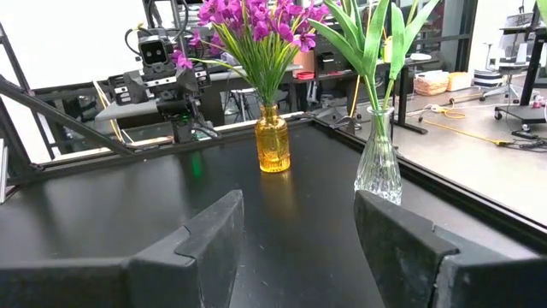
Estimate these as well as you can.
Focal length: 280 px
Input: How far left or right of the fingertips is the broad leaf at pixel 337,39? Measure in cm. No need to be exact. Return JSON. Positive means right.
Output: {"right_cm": 6}
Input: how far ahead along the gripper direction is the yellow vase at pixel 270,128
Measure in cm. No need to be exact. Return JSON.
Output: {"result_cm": 44}
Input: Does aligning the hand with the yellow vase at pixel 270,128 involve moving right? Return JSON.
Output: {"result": false}
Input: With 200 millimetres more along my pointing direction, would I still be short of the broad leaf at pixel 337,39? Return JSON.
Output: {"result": true}
